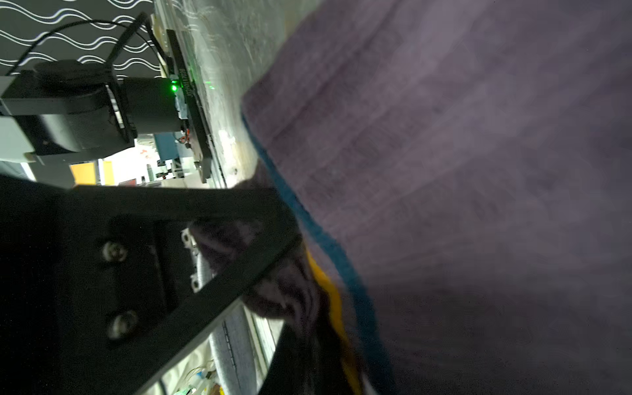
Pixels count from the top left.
Measured from the camera, the spot at pixel column 144, row 262 is 3.2 in away.
Measured from the camera, the spot at pixel column 192, row 117 is 9.9 in away.
Measured from the camera, the spot at pixel column 60, row 216 is 2.8 in away.
Measured from the camera, the spot at pixel column 81, row 261 is 2.7 in away.
Measured from the camera, the spot at pixel column 311, row 308 is 3.0 in away.
